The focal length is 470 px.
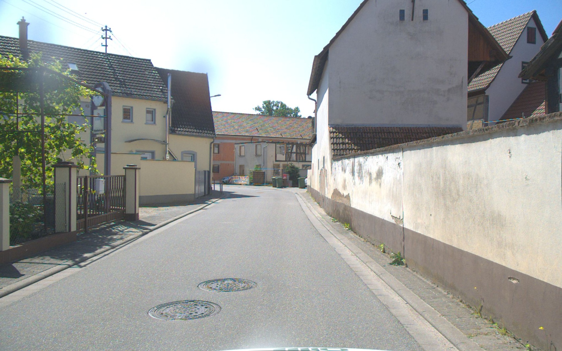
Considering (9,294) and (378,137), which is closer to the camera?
(9,294)

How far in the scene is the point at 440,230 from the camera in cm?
628

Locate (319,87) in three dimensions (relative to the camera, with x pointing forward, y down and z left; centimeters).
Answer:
(2329, -398, -167)

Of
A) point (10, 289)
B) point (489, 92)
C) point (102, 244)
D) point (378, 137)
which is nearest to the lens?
point (10, 289)

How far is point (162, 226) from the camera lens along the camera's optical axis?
47.7 ft

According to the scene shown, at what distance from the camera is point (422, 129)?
16971 millimetres

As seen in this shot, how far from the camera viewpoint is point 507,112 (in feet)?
92.7

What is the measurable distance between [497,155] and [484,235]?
0.84m

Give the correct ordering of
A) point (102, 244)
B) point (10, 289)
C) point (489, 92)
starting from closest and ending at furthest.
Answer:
point (10, 289) < point (102, 244) < point (489, 92)

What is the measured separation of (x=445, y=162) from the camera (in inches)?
240

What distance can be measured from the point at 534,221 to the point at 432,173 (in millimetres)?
2531

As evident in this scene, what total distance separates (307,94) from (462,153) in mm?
20137

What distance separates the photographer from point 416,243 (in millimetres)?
7301

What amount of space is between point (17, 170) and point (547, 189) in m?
14.6

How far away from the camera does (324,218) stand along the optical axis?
1619 cm

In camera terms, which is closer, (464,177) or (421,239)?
(464,177)

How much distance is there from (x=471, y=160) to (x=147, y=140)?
2696 cm

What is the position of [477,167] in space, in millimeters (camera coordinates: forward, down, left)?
(5170, -57, -2104)

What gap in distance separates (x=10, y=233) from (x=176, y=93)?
26.7m

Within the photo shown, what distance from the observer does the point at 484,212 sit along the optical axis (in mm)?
5018

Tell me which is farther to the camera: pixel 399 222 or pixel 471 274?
pixel 399 222

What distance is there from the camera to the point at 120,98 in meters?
28.9

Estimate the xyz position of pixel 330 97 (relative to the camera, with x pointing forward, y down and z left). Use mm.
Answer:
(17327, -2619, -1630)
